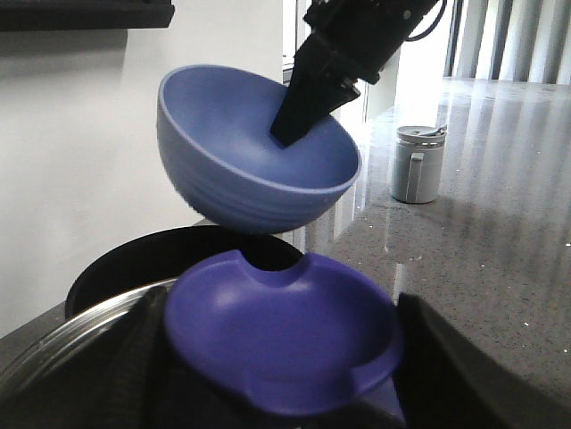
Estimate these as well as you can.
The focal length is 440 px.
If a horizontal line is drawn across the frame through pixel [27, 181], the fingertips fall below it.
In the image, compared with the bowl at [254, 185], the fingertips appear lower.
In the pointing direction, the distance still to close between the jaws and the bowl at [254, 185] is 13.2 cm.
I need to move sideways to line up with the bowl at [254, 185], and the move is 1.5 cm to the left.
